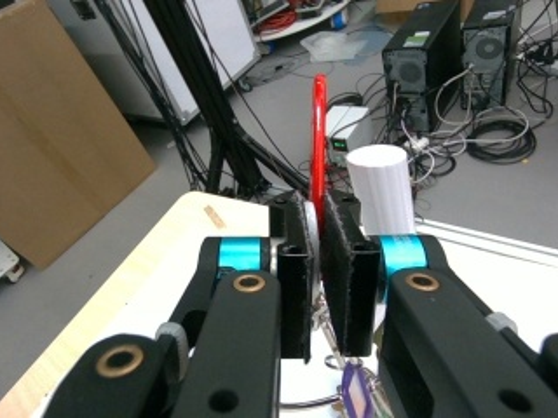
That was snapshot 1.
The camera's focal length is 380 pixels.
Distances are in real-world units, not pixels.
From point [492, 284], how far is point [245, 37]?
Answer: around 7.2 feet
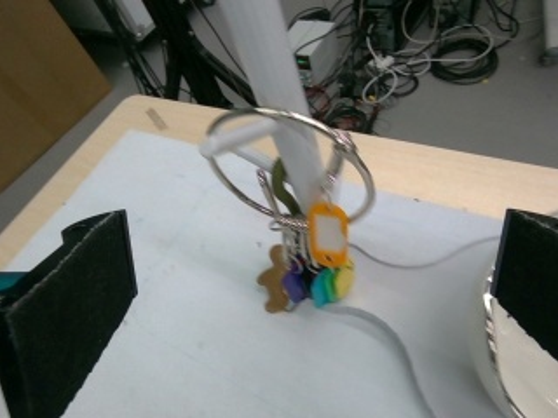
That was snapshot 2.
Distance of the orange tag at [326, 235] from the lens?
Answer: around 0.7 feet
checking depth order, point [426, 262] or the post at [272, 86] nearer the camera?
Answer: the post at [272, 86]
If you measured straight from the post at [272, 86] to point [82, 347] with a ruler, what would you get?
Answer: around 0.4 feet
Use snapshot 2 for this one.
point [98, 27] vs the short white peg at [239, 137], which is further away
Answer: point [98, 27]
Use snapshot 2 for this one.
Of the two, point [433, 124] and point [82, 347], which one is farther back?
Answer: point [433, 124]
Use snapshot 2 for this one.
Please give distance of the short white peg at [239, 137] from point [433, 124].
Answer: around 4.0 feet
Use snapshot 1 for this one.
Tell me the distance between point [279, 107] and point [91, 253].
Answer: around 3.8 feet
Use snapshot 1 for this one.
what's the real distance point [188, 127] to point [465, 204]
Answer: around 4.9 feet
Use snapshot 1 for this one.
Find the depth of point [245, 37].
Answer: around 7.3 feet
